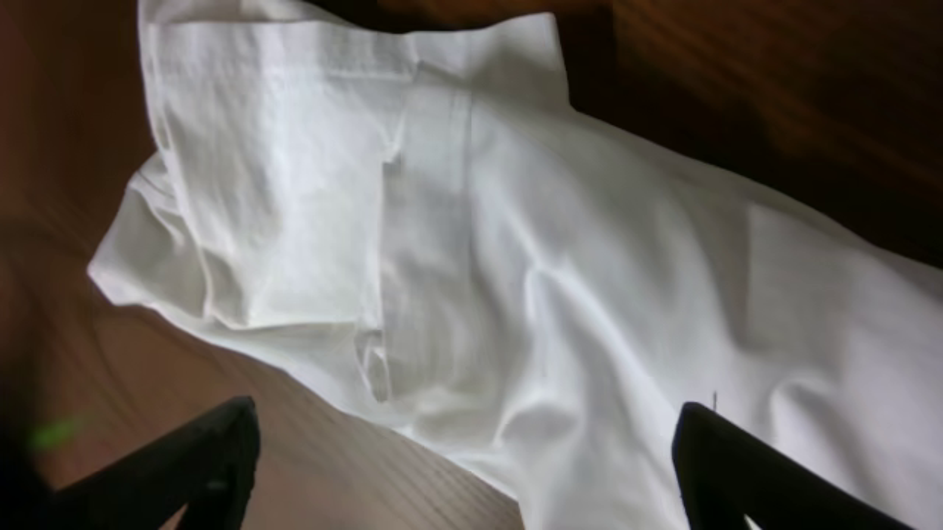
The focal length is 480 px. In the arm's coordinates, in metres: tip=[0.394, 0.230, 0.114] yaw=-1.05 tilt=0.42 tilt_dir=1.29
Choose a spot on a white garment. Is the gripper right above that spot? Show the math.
White garment: pixel (512, 278)
Where the gripper would land: (537, 330)
Offset right in the picture ≈ -0.009 m
Offset up in the picture ≈ 0.018 m
Picture right, in the arm's axes = (cos(yaw), sin(yaw)) = (cos(-1.05), sin(-1.05)) = (0.498, -0.867)
Picture up, in the arm's axes = (-sin(yaw), cos(yaw)) = (0.867, 0.498)
Move = offset right · picture right + offset up · picture up = -0.009 · (0.498, -0.867) + 0.018 · (0.867, 0.498) = (0.011, 0.017) m
Target = tip + move = (0.394, 0.230) + (0.011, 0.017) = (0.405, 0.247) m
Distance to move = √(0.011² + 0.017²) = 0.02025 m
Lined up (within 0.02 m)? 0.02025 ≥ 0.02, so no
